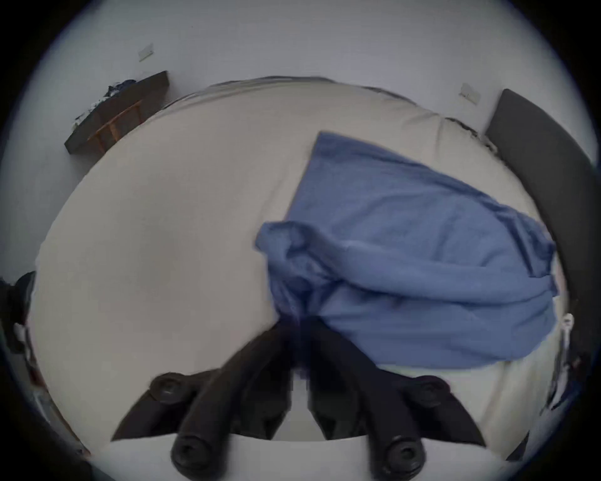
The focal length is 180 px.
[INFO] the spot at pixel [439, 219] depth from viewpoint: 18.0 centimetres.
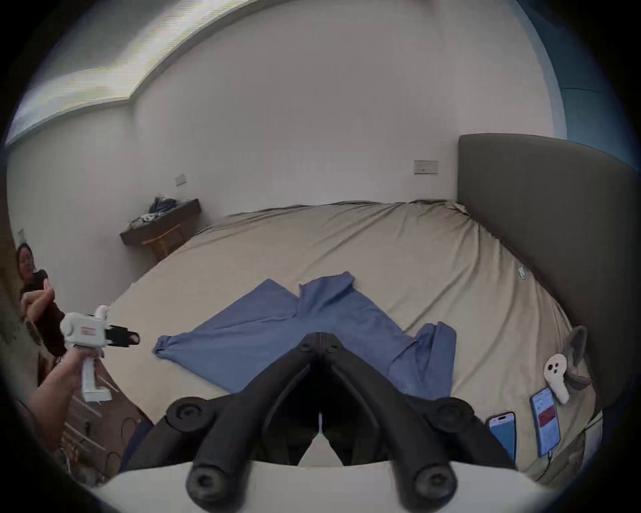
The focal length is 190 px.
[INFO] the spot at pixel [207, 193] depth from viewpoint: 153.2 centimetres.
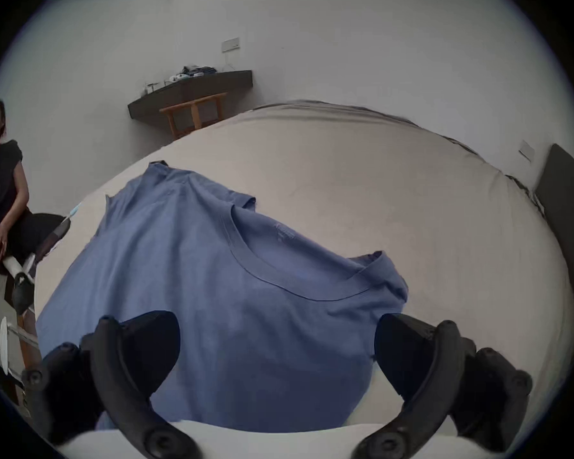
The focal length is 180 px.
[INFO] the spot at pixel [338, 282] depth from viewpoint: 16.8 centimetres.
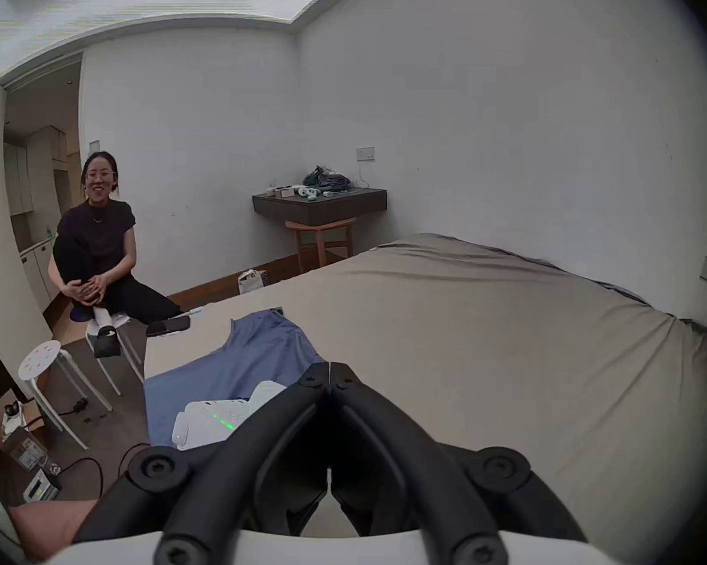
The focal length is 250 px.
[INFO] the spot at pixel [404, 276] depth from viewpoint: 94.4 centimetres.
